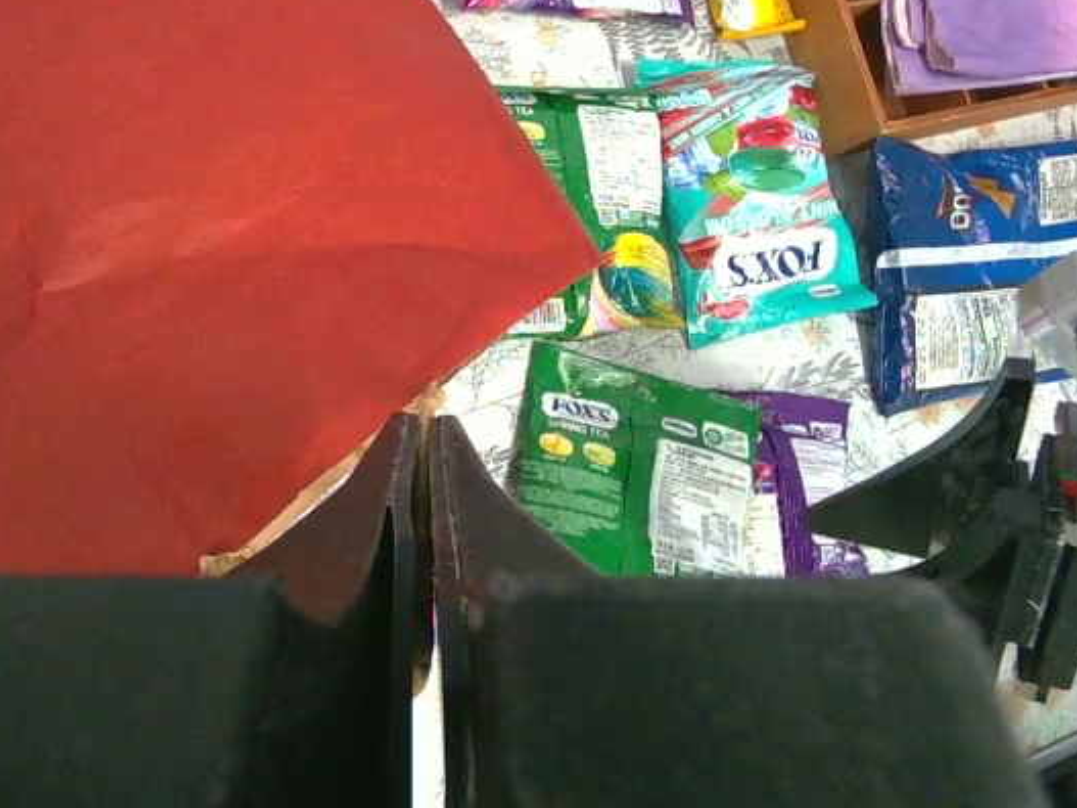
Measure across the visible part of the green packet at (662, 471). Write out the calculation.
Physical size ≈ 13.4 cm
Opposite edges: (519, 447), (750, 487)
Size in pixels = √((750 - 519)² + (487 - 447)²) = 234 px
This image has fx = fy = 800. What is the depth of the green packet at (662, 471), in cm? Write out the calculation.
Distance = focal length · physical size / size in pixels = 800 · 13.4 / 234 = 45.8 cm
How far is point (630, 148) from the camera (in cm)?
46.5
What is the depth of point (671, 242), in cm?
48.4
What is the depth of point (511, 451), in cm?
43.5
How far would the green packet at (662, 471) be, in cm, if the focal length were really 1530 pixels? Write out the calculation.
Distance = focal length · physical size / size in pixels = 1530 · 13.4 / 234 = 87.6 cm
